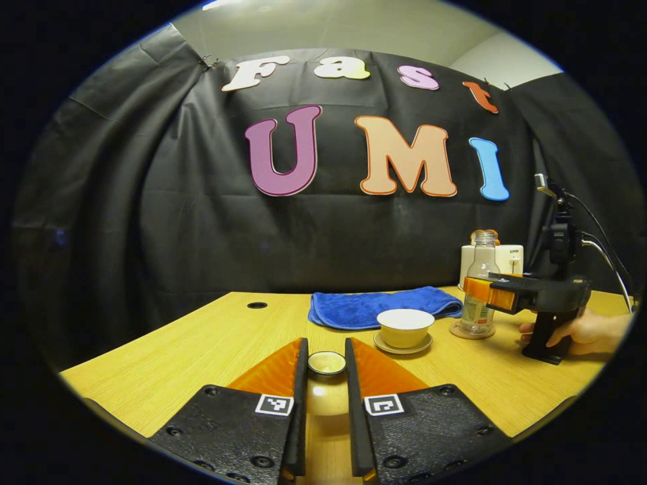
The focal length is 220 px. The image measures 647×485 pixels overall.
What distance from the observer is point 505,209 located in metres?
0.602

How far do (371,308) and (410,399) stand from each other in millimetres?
372

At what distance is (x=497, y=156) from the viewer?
60.0 cm

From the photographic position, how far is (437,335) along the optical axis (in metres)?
0.304

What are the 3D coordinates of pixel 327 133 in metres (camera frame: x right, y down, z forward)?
(0.011, -0.406, 0.621)

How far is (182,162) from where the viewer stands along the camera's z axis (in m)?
0.580

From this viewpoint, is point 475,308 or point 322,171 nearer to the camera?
point 475,308

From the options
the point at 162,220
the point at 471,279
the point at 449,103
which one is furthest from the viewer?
the point at 449,103

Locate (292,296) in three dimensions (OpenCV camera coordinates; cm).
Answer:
(-9.3, 18.3, 62.7)

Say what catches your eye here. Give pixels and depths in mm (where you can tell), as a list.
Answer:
- open cream teacup [404, 326]: 261 mm
- small round ceramic teacup lid [327, 362]

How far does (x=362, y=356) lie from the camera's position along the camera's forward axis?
11.7cm

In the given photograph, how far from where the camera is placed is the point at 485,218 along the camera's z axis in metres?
0.608

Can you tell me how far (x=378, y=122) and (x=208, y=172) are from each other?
0.603m

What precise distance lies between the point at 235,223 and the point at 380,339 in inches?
22.24

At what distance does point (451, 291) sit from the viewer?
0.578 meters

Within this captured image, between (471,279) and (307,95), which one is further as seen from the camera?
(307,95)

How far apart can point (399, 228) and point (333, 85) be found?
0.671m

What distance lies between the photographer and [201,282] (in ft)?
2.073
